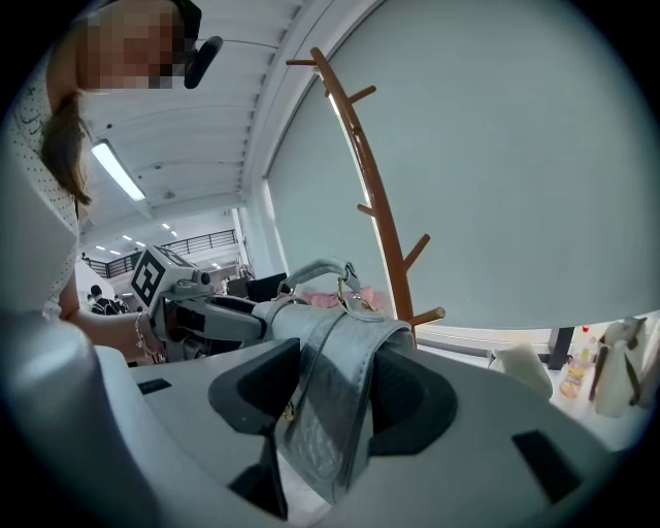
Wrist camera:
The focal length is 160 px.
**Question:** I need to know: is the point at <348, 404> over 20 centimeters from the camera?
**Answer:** no

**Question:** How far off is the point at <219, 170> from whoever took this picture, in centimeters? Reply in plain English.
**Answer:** The z-distance from the camera to the point at <219, 170> is 206.6 centimeters.

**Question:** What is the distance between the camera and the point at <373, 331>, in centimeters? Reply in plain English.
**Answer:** Measured from the camera, the point at <373, 331> is 8.7 centimeters away.

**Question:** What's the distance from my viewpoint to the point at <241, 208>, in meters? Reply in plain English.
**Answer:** The point at <241, 208> is at a depth of 3.327 meters.

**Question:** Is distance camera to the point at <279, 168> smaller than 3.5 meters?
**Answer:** yes

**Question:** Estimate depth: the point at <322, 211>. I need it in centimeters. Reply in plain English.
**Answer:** From the viewpoint of this photo, the point at <322, 211> is 124.1 centimeters away.

